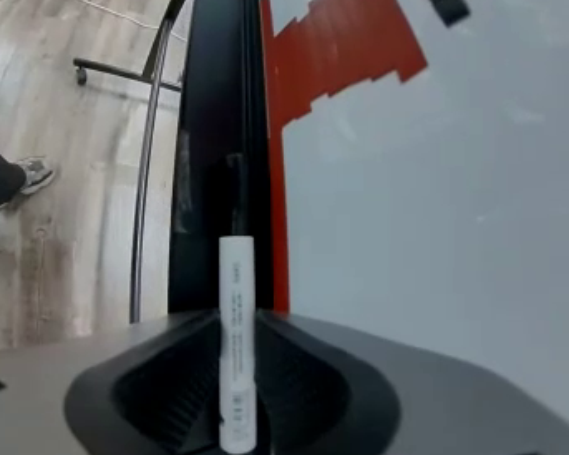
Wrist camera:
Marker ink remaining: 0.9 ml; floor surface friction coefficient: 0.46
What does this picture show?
It shows a gripper's view of a white marker-like stick beside a black ledge and a shiny white board marked with red.
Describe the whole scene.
A gripper with dark, ribbed fingers is at the bottom of the view, with a white marker-like stick between them. To the right is a shiny white board with a red patch and a red strip along its edge, next to a long black ledge. On the left are a greyish wood-look floor, a metal stand with a caster, and part of someone's shoe.
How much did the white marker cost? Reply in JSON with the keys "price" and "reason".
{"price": null, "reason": "The photo doesn't show what the marker cost."}
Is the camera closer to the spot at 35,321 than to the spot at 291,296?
nope
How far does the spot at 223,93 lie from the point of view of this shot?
12.5cm
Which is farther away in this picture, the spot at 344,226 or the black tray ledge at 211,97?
the black tray ledge at 211,97
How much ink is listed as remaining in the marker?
The marker is listed as having 0.9 ml of ink remaining.
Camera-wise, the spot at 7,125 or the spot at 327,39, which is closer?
the spot at 327,39
